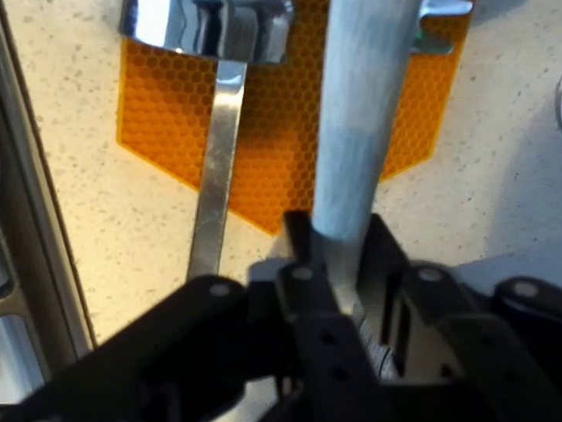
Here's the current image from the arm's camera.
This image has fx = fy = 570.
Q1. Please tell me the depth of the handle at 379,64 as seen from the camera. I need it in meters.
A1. Approximately 0.126 meters.

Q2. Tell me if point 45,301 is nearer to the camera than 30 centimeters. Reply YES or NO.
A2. YES.

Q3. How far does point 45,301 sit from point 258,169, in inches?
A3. Somewhere around 4.6 inches.

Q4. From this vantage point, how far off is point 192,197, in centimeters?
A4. Roughly 28.4 centimeters from the viewpoint.

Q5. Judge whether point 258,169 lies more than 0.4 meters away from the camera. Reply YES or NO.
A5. NO.

